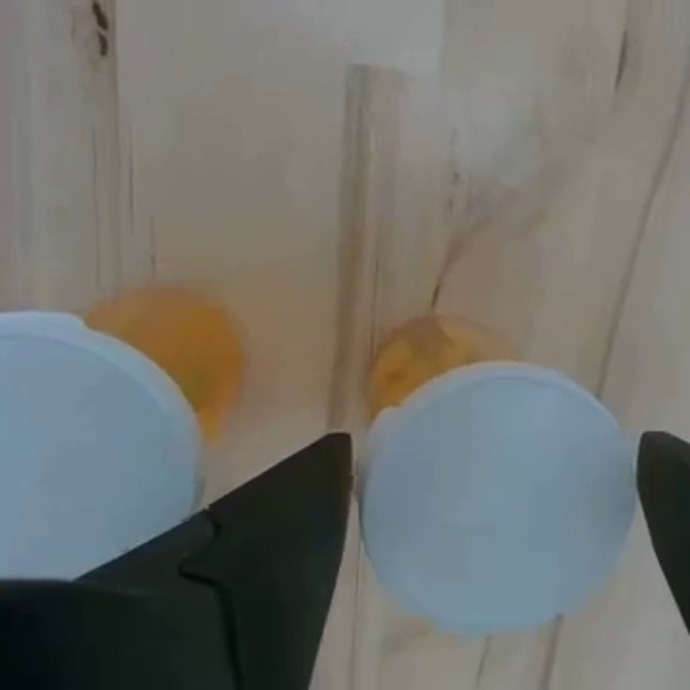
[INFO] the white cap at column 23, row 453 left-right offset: left: 6.7 centimeters
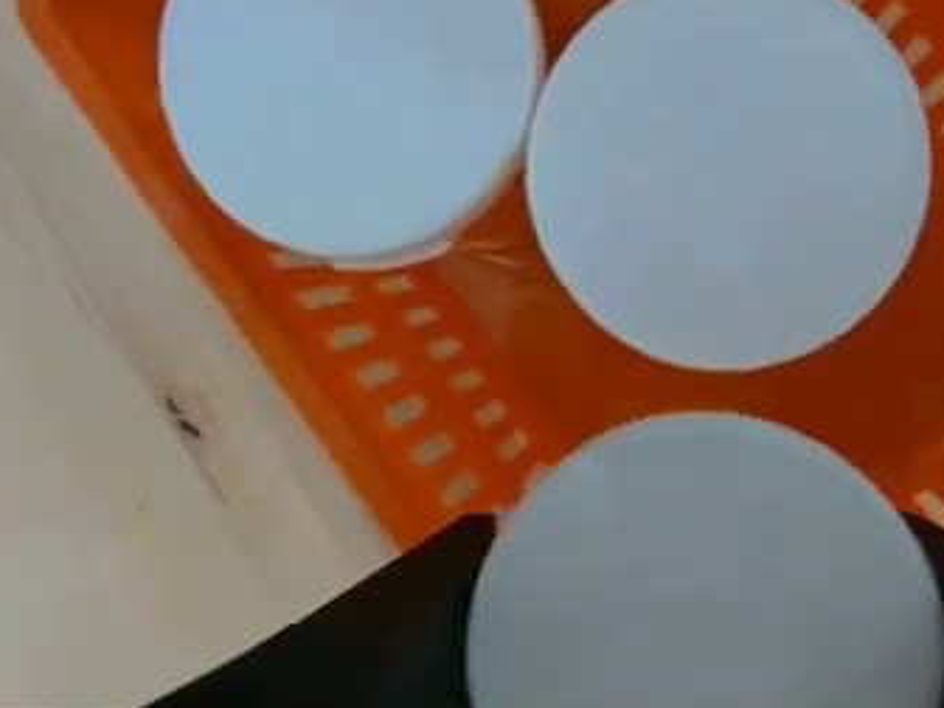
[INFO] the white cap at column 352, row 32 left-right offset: left: 4.0 centimeters
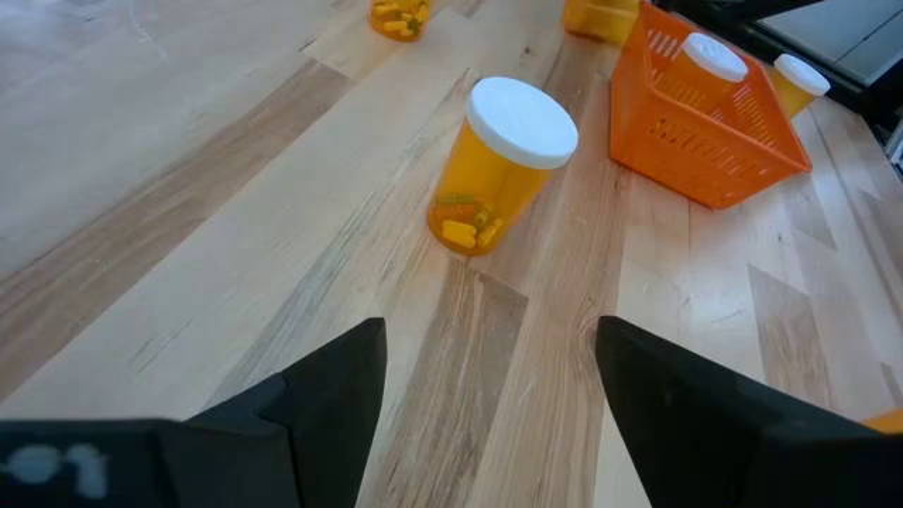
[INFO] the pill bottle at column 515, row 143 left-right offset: right: 1.1 centimeters
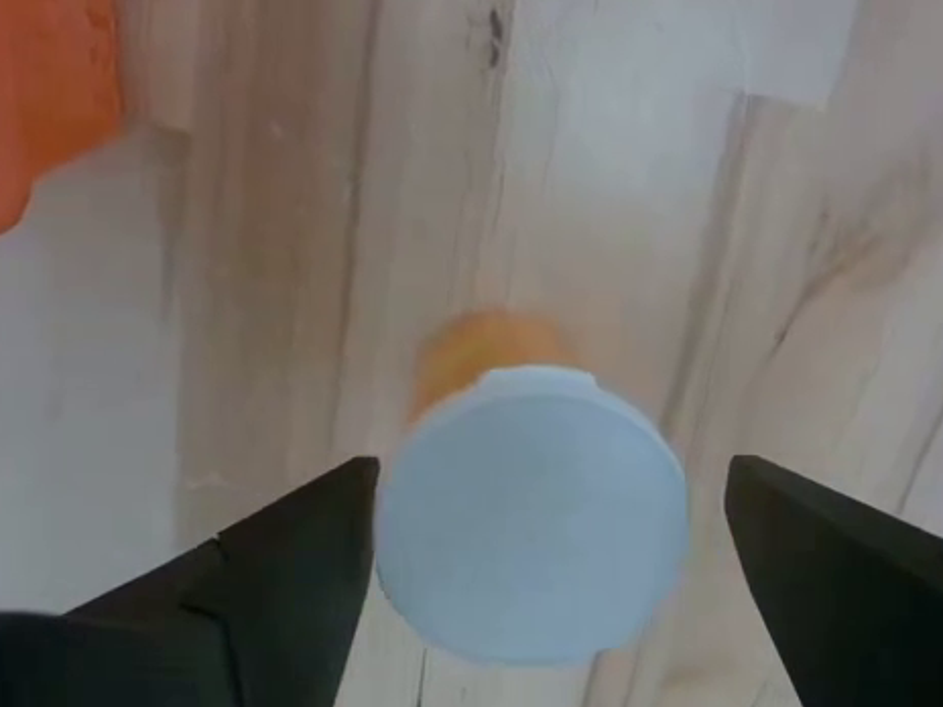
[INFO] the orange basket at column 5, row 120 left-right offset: left: 7.0 centimeters
